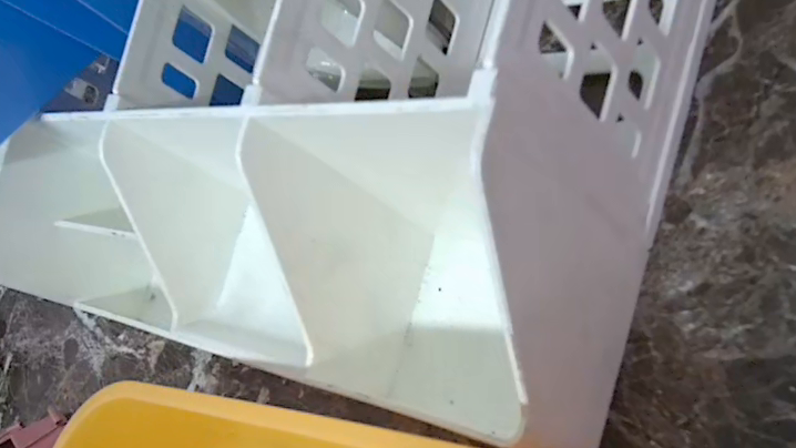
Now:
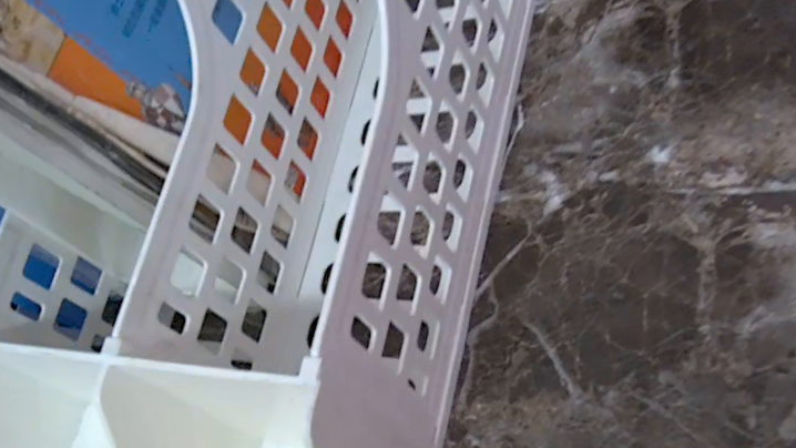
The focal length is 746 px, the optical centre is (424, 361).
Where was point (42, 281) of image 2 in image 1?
[194, 52]
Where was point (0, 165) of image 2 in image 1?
out of view
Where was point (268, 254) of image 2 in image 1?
[441, 1]
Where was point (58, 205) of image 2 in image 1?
out of view
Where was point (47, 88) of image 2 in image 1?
out of view
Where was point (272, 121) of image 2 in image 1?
out of view
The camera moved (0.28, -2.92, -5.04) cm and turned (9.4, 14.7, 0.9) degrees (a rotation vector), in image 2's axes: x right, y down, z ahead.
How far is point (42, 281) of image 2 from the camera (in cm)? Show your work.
Same point in image 1: (194, 52)
Lens distortion: small, but non-square pixels can throw off triangulation
Depth by eye ≈ 30.8 cm
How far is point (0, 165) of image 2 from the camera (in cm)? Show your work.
Same point in image 1: out of view, so can't triangulate
Depth by eye ≈ 27.6 cm
